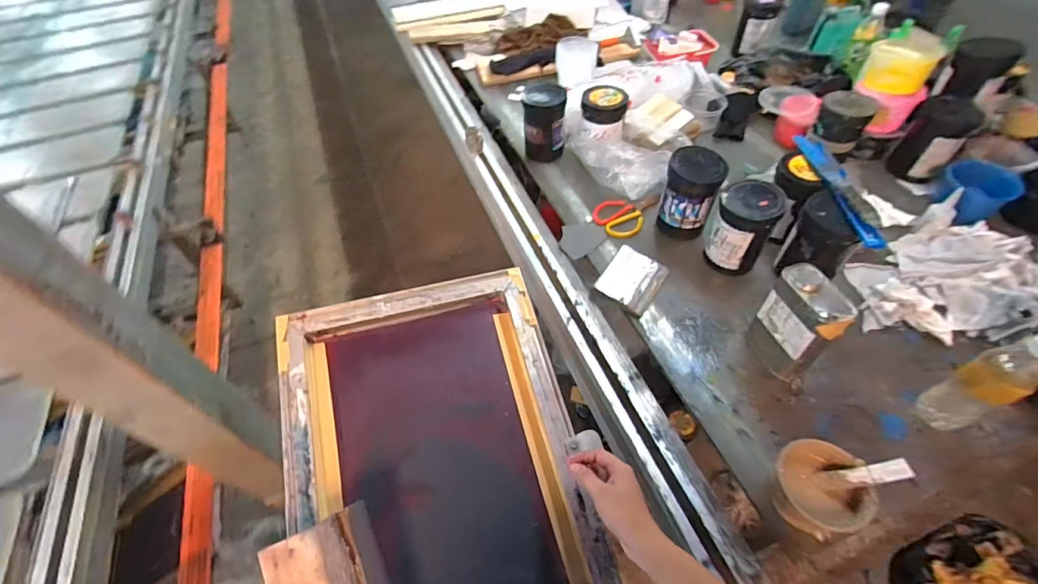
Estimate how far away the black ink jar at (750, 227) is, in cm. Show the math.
Opposite edges: (768, 182), (715, 270)
True size ~ 19.9 cm
Size in pixels = sqrt((768 - 715)**2 + (270 - 182)**2) = 103 px
Focal length ~ 450 px
Distance from the camera = focal length * true size / size in pixels = 450 * 19.9 / 103 = 86.9 cm
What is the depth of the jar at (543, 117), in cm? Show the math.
Opposite edges: (543, 82), (543, 162)
True size ~ 20.1 cm
Size in pixels = 162 - 82 = 80 px
Distance from the camera = focal length * true size / size in pixels = 450 * 20.1 / 80 = 113.1 cm
